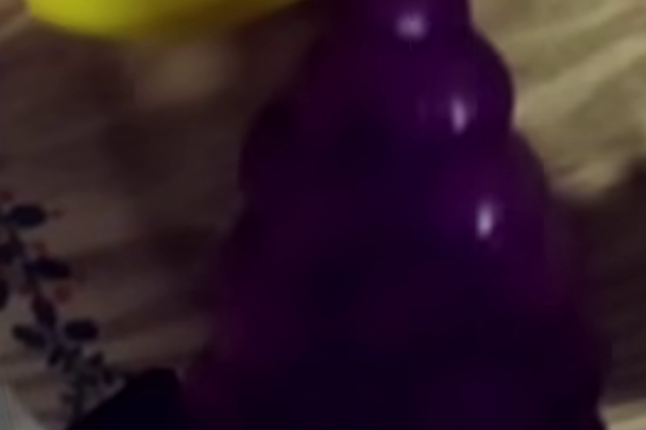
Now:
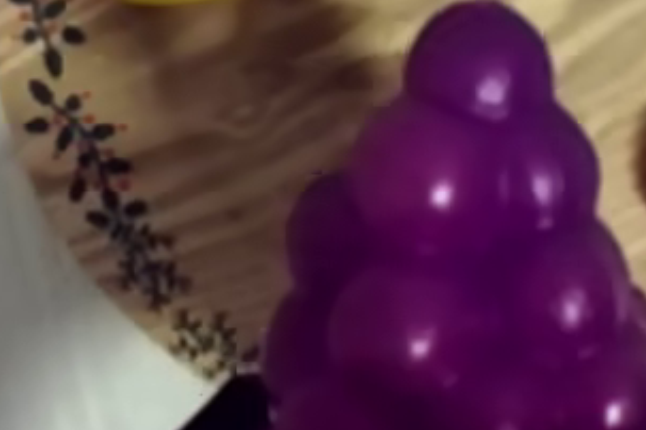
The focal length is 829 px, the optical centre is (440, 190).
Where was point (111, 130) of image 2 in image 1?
[40, 216]
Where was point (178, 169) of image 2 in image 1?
[144, 279]
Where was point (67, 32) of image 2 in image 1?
out of view
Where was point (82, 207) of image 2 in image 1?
[6, 318]
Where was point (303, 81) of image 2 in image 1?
hidden
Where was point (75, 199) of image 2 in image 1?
out of view
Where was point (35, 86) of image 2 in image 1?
out of view
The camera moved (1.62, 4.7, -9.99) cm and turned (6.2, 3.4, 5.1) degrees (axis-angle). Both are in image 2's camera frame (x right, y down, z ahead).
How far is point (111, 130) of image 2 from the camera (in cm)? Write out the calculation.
Same point in image 1: (40, 216)
Lens distortion: too large to triangulate
Depth: about 24.5 cm
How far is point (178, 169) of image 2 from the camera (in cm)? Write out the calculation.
Same point in image 1: (144, 279)
Lens distortion: too large to triangulate
Depth: about 25.2 cm
